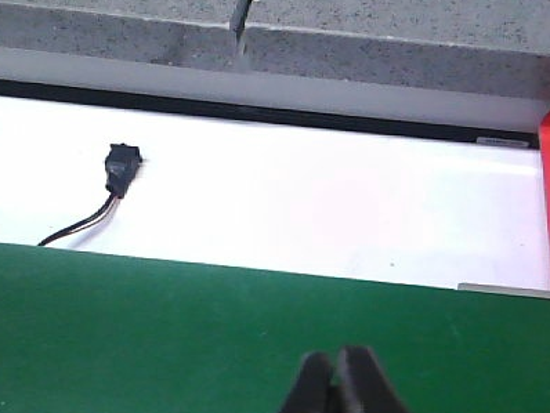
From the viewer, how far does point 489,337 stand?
1.080ft

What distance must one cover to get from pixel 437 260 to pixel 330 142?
127 mm

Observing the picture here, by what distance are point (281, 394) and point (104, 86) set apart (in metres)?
0.318

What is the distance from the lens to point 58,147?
52.2 centimetres

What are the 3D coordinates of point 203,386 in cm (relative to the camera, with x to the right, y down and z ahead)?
(-3.3, 8.5, 32.3)

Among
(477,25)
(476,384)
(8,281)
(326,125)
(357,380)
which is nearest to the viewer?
(357,380)

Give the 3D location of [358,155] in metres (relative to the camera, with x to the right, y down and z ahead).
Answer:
(0.062, -0.038, 0.503)

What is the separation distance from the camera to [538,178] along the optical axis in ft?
1.573

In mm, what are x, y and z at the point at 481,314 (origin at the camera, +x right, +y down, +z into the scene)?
(104, 55, 337)

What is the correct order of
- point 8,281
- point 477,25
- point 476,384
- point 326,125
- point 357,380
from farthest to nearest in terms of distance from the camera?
point 326,125
point 477,25
point 8,281
point 476,384
point 357,380

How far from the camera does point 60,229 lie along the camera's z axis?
473 millimetres

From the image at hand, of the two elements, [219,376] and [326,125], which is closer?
[219,376]

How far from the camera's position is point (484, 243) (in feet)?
1.468

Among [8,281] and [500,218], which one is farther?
[500,218]

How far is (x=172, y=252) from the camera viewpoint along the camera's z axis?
1.502 ft

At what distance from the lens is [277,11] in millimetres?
458

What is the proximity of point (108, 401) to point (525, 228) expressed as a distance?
290 mm

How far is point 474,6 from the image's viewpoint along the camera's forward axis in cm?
45.4

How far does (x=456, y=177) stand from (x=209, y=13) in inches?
8.11

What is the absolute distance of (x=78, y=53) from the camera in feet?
1.626

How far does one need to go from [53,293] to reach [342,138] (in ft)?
0.803

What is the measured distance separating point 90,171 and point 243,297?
0.206m
